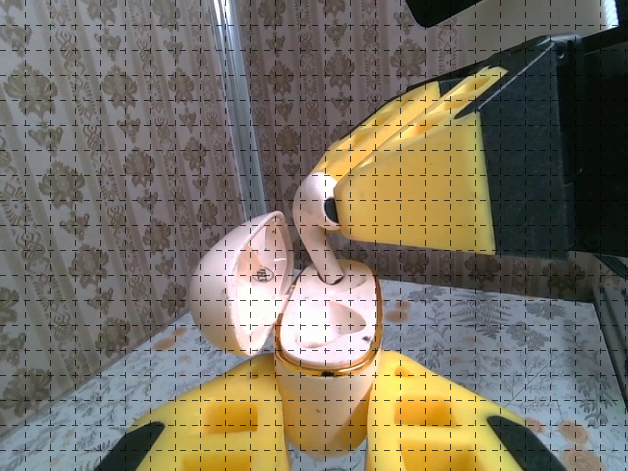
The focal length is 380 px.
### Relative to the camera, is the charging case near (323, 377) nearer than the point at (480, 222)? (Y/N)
Y

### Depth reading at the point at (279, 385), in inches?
About 3 inches

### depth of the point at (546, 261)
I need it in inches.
About 28 inches

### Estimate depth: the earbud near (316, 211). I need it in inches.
About 4 inches

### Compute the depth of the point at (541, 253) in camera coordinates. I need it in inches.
About 4 inches

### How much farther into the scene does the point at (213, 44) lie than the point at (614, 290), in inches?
About 6 inches

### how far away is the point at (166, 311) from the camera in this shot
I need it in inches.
About 30 inches

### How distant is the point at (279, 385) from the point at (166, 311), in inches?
About 30 inches

